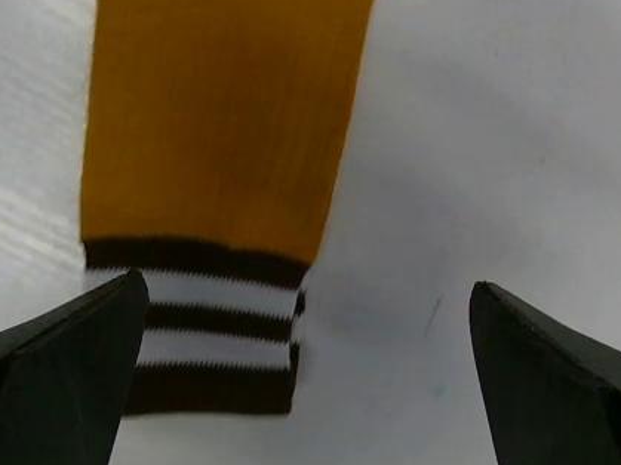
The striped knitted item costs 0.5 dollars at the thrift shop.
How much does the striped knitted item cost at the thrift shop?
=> It costs 0.5 dollars.
Who's closer to the camera, pixel <18, 366> or pixel <24, 61>? Answer in a sentence.
=> Pixel <18, 366> is the nearer one.
At what distance from the camera does pixel <100, 313> appear? Report lengths in centimeters. A rough figure will do. Answer in a sentence.
=> It's 12 cm away.
Could you estimate how far the mustard sock at <230, 58> is from the camera? Report lengths in centimeters. A rough figure will do. Tell me briefly.
=> Maybe 18 cm.
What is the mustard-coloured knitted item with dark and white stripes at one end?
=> A sock
Please determine how far apart pixel <18, 366> and the mustard sock at <230, 58> are. Report lengths in centimeters. A rough figure will do. Tell me briefly.
=> About 11 cm apart.
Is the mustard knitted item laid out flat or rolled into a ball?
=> Laid out flat
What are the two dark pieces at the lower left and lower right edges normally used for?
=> Gripping objects
